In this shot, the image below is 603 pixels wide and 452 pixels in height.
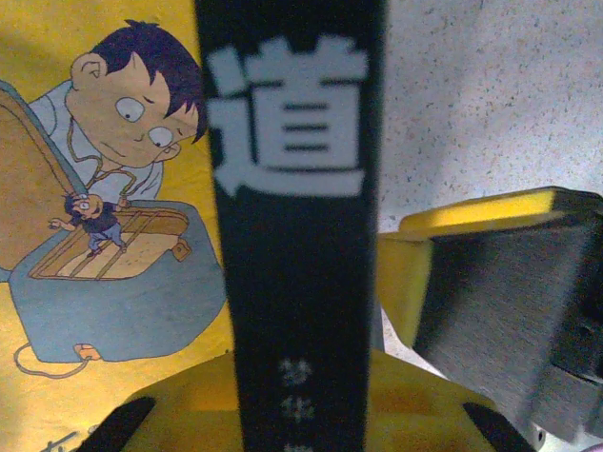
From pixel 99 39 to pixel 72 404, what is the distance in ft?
0.37

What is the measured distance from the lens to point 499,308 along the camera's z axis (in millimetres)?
96

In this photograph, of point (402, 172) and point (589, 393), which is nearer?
point (589, 393)

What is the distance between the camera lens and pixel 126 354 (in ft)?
0.41

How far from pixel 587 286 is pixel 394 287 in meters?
0.05

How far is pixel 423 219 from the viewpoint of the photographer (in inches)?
6.61

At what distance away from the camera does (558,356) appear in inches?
3.76

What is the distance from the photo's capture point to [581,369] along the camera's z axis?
92 mm

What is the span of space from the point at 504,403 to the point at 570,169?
0.27 meters

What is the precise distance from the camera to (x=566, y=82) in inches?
10.45

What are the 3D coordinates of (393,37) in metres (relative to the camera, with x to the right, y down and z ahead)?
(0.045, -0.091, 0.177)

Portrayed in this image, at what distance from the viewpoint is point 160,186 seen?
4.69 inches

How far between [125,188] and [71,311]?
1.63 inches

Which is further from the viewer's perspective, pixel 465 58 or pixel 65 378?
pixel 465 58

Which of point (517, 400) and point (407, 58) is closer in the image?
point (517, 400)

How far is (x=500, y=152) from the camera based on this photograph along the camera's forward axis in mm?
239

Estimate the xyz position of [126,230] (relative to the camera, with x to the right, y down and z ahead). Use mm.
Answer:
(-55, 2, 117)

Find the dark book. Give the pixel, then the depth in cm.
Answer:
(297, 283), 4.2 cm
